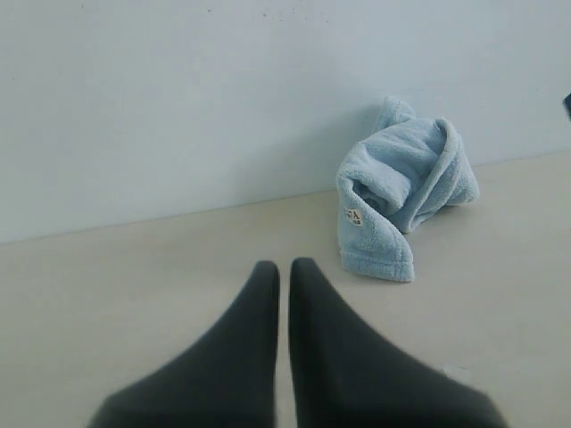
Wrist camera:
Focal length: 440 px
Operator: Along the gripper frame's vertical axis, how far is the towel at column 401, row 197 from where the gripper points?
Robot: Down 0.11 m
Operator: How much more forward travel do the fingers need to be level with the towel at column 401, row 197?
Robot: About 0.38 m
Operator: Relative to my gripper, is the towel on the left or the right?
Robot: Right
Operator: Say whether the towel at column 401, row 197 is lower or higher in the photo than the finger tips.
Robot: Higher
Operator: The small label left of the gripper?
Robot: No
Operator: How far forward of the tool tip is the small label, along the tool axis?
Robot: About 0.35 m
